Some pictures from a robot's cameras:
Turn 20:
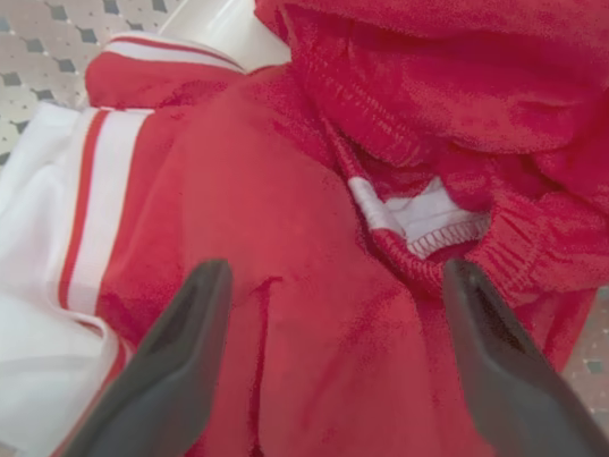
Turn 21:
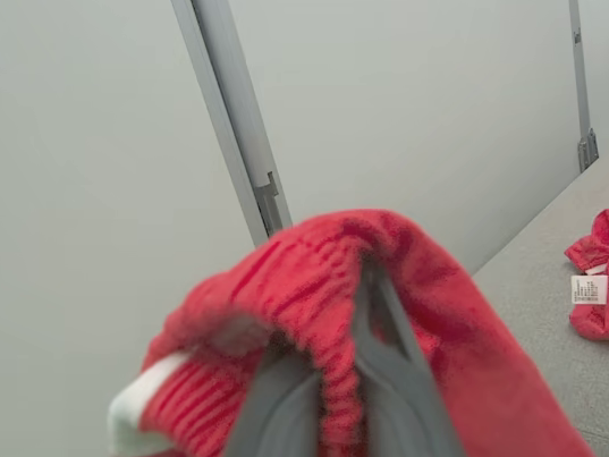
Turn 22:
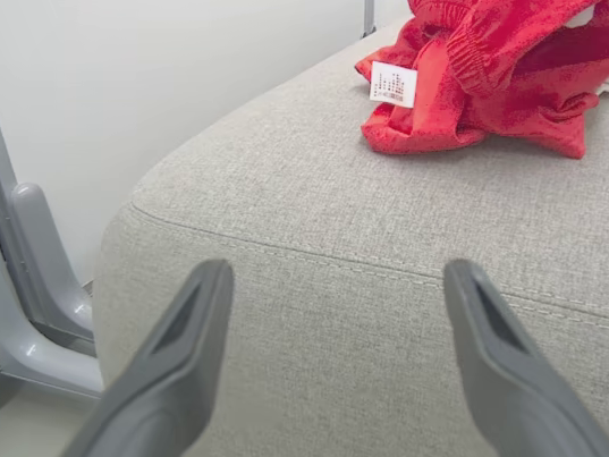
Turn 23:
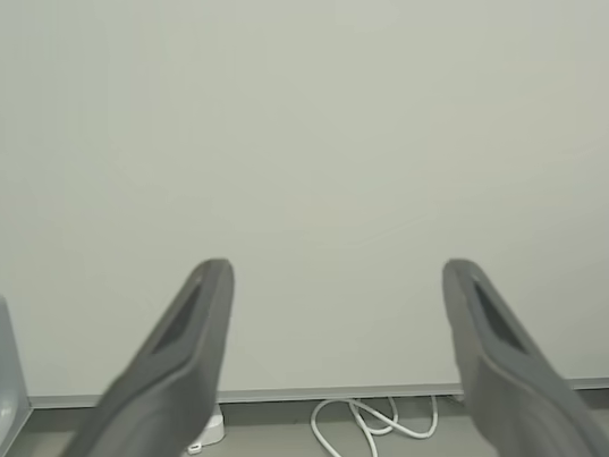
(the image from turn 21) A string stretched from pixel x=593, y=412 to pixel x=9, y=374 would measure 53.4 cm.
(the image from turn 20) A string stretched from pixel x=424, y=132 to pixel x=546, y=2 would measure 4.6 cm.
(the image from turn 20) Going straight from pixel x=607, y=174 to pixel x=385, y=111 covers 5.8 cm.
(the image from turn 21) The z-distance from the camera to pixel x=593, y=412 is 40.9 cm.
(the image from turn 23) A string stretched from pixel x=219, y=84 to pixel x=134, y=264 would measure 25.4 cm.
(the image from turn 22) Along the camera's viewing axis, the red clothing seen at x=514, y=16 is 27.3 cm out.
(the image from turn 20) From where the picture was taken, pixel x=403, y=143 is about 14.9 cm away.
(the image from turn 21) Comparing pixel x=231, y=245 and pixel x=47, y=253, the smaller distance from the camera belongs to pixel x=47, y=253.
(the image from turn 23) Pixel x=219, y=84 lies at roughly 63.9 cm from the camera.
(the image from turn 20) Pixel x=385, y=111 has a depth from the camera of 14.7 cm.
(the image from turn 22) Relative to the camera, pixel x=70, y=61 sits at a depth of 65.4 cm.
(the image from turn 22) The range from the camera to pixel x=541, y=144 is 31.8 cm.
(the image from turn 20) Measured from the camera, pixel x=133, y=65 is 19.9 cm away.
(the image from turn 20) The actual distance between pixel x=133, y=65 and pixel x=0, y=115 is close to 4.6 cm.
